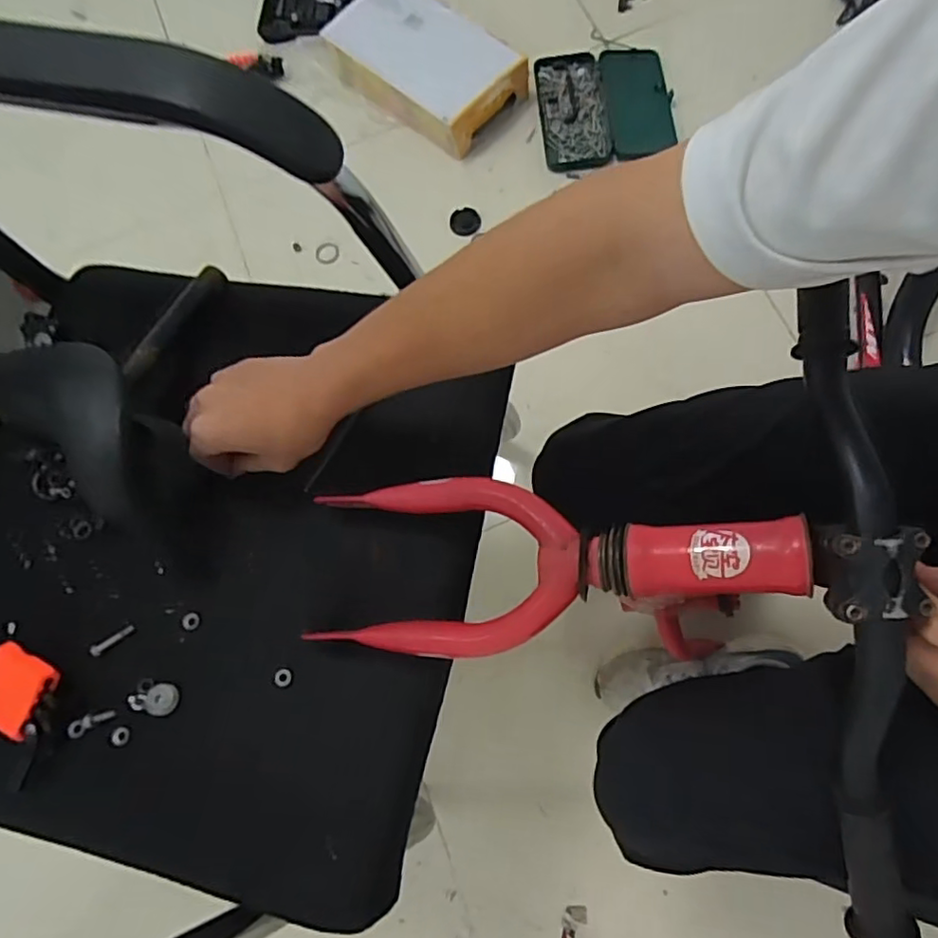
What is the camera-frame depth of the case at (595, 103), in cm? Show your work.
Edge pixels: (538, 117), (672, 96)
Actual size parallel to the image plane ≈ 25.3 cm
Size in the image = √((672 - 538)² + (117 - 96)²) = 136 px
Focal length ≈ 600 px
Distance from the camera = focal length · actual size / size in the image = 600 · 25.3 / 136 = 111.6 cm
